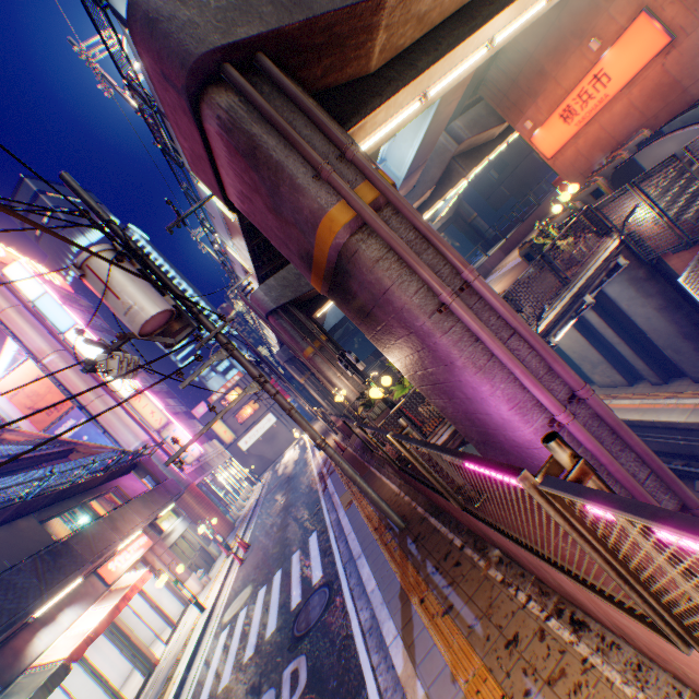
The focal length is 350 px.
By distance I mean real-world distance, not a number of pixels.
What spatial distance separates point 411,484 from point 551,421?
11.0ft

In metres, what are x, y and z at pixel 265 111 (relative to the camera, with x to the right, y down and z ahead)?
(-1.28, -3.63, 5.34)

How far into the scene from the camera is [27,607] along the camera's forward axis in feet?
29.5

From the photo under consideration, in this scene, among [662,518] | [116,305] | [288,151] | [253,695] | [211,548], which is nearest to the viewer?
[662,518]

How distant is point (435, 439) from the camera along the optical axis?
9.27m

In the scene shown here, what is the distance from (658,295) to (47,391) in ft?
108

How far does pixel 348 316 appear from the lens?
807 cm

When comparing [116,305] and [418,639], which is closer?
[418,639]

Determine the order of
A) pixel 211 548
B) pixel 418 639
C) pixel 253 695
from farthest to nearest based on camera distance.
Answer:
pixel 211 548, pixel 253 695, pixel 418 639

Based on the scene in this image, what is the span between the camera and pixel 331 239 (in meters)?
5.69

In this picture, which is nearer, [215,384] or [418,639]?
[418,639]

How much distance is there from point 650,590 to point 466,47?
10161 mm

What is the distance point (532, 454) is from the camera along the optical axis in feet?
19.5

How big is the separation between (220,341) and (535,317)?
860 centimetres

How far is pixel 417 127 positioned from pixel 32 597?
20.6 metres

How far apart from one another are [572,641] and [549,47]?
73.4 feet

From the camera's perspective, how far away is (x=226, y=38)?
5.11 meters

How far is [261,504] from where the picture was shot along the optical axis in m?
26.2

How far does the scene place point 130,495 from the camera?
19.0 meters

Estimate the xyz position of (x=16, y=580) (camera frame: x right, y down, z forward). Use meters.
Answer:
(-8.82, 6.13, 9.27)

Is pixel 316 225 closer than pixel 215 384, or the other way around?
pixel 316 225

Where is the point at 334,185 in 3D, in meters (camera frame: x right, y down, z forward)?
(-0.23, -2.51, 5.34)

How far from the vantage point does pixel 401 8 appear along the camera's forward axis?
6.14 metres
